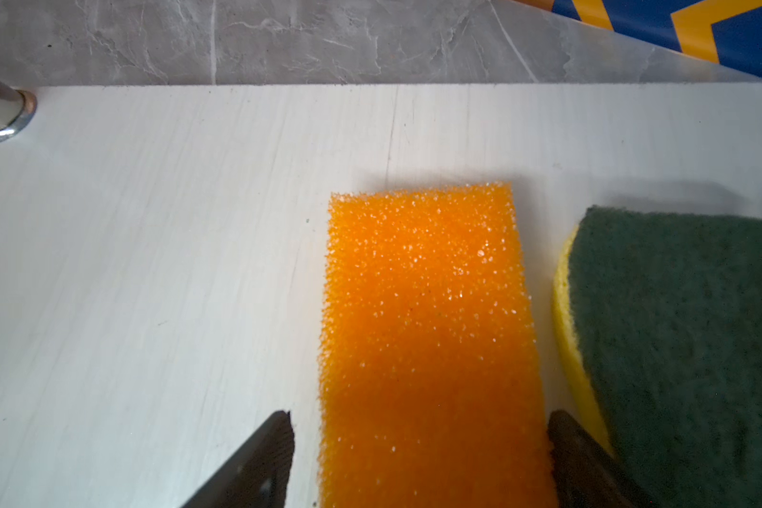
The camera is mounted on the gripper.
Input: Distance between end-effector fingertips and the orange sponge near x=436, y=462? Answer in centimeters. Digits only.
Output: 0.8
